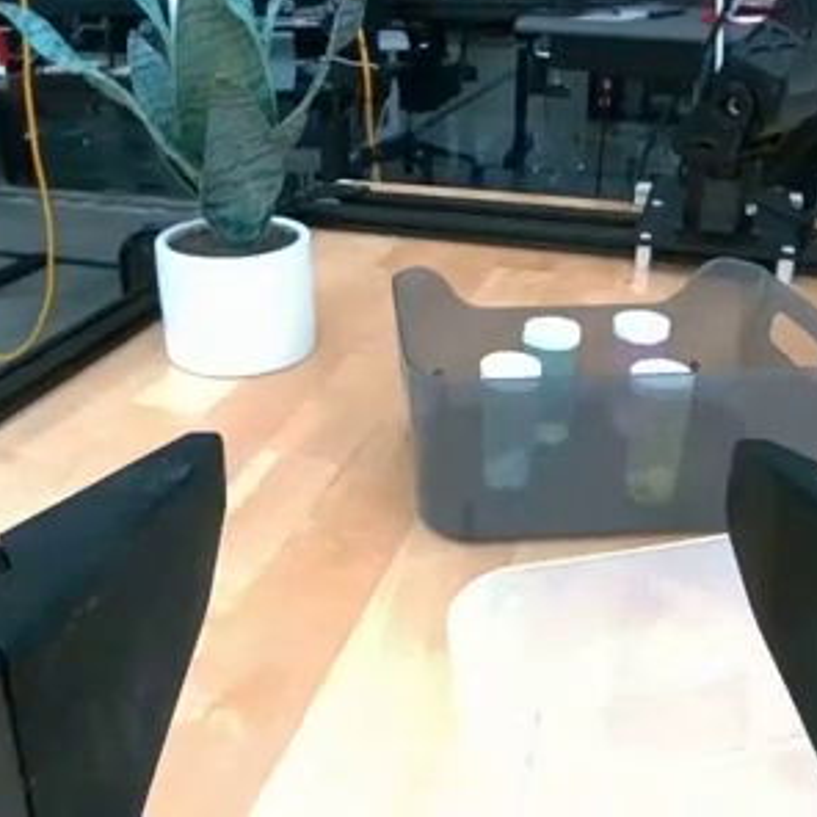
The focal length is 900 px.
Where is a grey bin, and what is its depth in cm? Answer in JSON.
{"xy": [622, 481], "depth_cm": 38.4}
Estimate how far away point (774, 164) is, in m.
0.69
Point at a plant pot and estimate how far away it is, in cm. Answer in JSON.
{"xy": [235, 302], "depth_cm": 53.7}
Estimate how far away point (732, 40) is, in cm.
68.8
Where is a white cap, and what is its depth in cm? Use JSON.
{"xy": [547, 332], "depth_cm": 43.8}
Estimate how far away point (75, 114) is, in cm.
351.4
